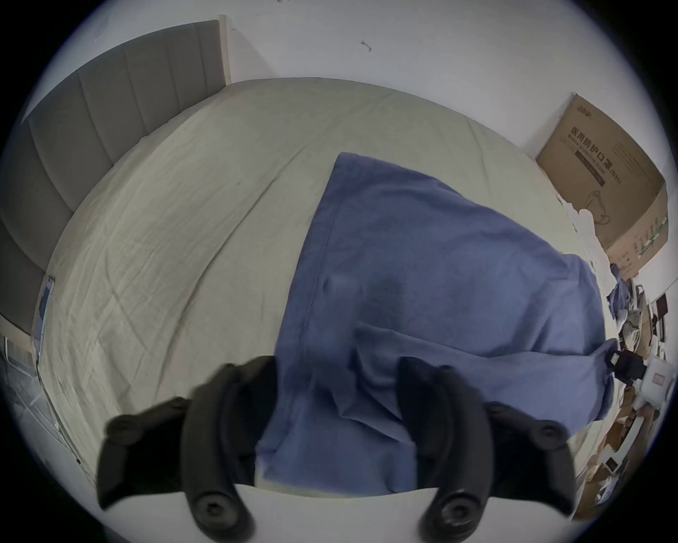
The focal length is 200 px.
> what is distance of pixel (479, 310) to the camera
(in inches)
approx. 6.0 inches
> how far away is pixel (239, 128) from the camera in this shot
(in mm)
approx. 261 millimetres
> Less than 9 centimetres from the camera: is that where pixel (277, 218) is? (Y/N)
N
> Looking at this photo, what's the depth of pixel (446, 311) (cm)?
approx. 14.8 centimetres
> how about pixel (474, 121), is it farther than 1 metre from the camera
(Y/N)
N
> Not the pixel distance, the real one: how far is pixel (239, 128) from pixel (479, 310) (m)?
approx. 0.426 metres
